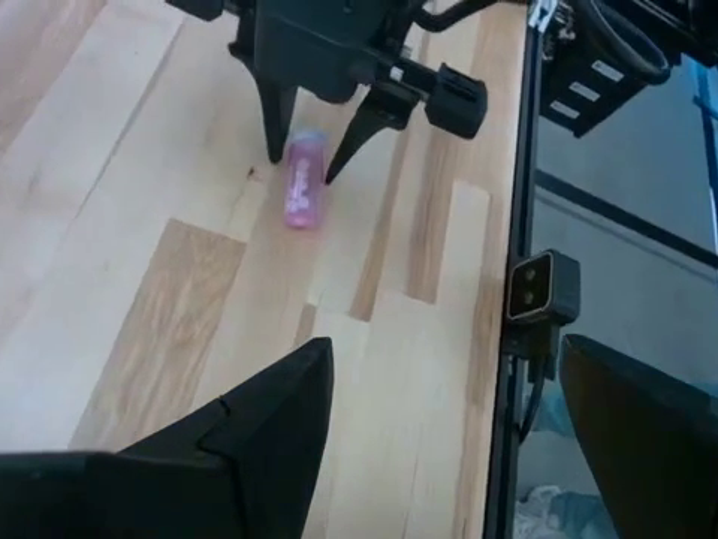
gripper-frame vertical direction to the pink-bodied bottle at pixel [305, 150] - Up.
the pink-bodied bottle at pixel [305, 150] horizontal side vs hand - Left.
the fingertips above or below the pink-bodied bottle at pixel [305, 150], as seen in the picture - Below.
